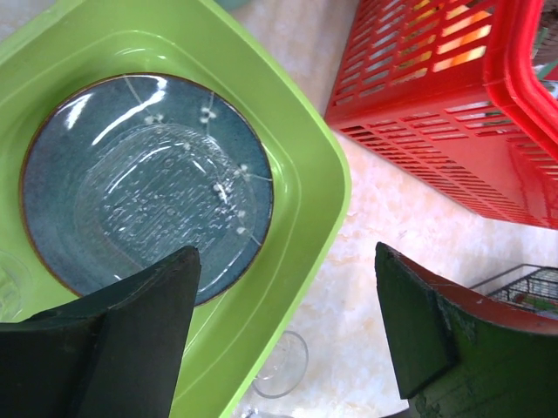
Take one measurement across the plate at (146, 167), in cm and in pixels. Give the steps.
Physical size ≈ 20.8 cm
Opposite edges: (20, 176), (272, 196)
Apparent size = √((272 − 20)² + (196 − 176)²) = 253 px
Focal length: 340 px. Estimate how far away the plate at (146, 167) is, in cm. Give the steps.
Distance from the camera = focal length × physical size / apparent size = 340 × 20.8 / 253 = 28.0 cm
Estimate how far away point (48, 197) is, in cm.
25.2
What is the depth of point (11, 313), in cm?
26.6
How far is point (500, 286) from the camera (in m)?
0.64
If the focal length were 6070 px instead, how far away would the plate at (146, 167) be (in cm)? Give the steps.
Distance from the camera = focal length × physical size / apparent size = 6070 × 20.8 / 253 = 499.0 cm
